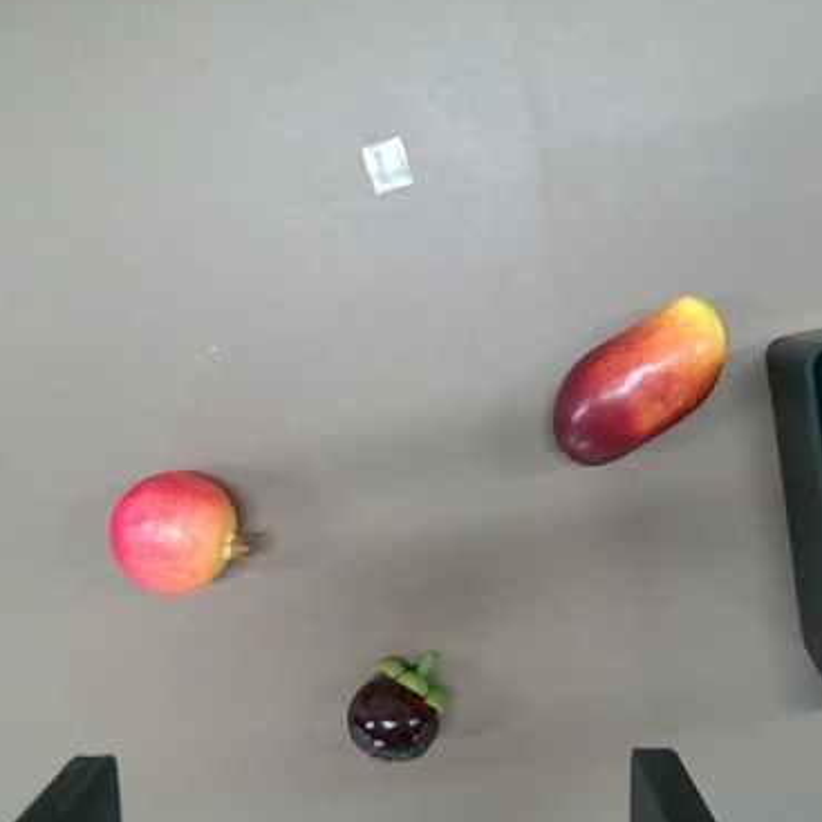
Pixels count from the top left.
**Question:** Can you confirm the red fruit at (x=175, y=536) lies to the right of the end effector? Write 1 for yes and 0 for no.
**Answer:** 0

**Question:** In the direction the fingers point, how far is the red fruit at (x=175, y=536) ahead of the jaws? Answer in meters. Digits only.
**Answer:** 0.362

